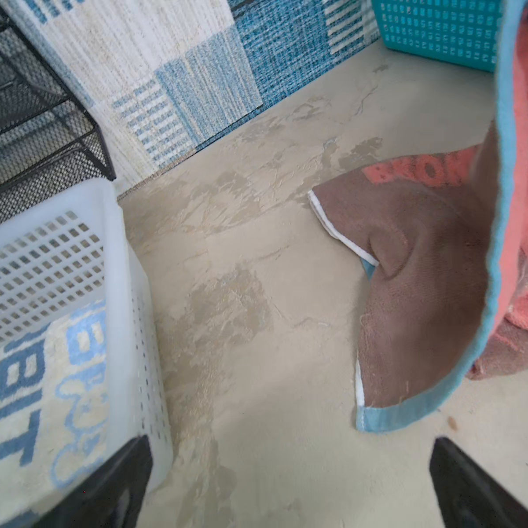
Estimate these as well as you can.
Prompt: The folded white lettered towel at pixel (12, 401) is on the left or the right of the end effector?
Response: left

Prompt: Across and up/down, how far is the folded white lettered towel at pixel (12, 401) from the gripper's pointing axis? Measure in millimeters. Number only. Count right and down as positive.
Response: -213, 111

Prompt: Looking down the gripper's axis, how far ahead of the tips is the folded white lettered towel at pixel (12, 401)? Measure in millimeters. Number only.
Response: 98

